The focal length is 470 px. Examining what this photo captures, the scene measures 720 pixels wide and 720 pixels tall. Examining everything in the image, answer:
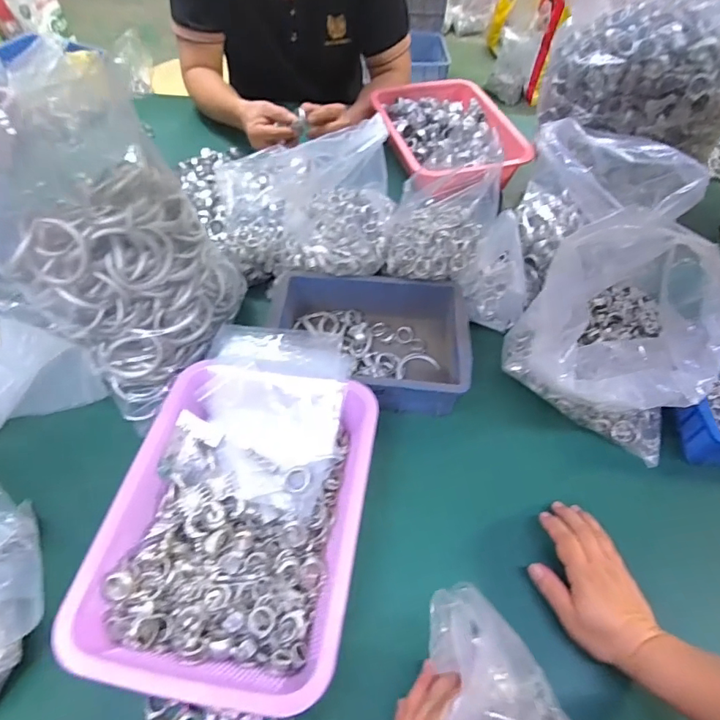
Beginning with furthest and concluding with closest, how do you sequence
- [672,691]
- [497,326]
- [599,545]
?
1. [497,326]
2. [599,545]
3. [672,691]

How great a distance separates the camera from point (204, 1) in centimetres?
86.7

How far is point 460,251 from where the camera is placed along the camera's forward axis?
0.608 meters

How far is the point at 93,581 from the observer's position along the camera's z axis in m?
0.392

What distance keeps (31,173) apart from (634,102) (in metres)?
0.754

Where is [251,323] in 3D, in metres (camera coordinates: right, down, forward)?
(-0.156, -0.053, 0.671)

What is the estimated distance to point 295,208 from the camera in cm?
67.1

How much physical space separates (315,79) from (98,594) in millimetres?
1002

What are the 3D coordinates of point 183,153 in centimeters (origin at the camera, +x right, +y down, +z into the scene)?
(-33.8, -39.6, 89.4)

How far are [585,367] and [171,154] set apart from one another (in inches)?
32.15

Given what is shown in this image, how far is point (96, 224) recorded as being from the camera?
0.455 m

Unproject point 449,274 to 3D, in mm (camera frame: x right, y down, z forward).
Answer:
(118, -114, 616)

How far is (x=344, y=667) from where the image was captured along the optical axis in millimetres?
425

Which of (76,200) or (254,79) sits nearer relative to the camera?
(76,200)

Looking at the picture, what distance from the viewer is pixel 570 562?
45.1 centimetres

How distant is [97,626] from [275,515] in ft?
0.554

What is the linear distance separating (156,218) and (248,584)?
1.237 ft

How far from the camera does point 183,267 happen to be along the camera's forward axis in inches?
20.76

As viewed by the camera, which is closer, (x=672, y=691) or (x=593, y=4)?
(x=672, y=691)

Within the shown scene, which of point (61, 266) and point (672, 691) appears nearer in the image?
point (672, 691)

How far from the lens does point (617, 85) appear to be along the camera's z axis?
64.5 cm

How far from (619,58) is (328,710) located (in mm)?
826

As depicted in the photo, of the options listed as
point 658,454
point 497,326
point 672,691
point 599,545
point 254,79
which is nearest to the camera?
point 672,691
